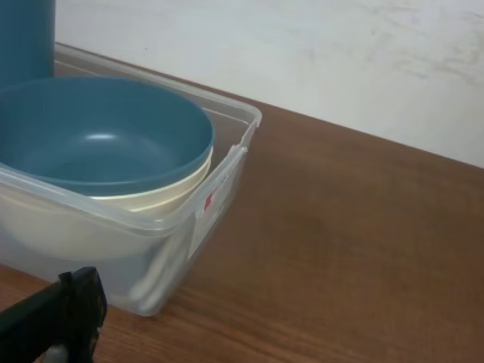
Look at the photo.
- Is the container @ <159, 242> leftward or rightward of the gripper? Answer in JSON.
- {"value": "left"}
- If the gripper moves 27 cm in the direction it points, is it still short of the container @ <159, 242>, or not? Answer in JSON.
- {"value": false}
